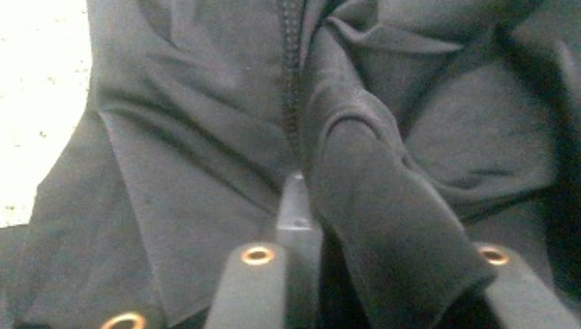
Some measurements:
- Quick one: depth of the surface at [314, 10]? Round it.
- 5 in
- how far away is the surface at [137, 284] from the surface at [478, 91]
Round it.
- 5 in
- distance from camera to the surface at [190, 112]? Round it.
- 5 in
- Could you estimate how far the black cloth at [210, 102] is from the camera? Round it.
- 5 in
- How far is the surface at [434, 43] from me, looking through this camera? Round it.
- 5 in
